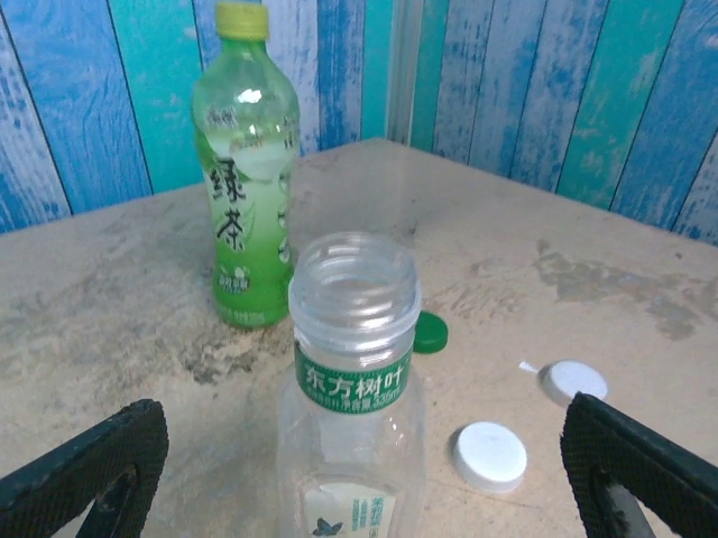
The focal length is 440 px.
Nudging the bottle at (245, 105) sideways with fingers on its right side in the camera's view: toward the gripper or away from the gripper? away from the gripper
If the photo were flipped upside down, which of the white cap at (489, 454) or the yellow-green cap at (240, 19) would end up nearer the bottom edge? the yellow-green cap
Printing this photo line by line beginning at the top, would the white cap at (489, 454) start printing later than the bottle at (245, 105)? yes
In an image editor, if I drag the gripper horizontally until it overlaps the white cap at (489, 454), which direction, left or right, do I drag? right
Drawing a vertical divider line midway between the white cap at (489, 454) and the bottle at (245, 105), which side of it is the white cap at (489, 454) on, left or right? right
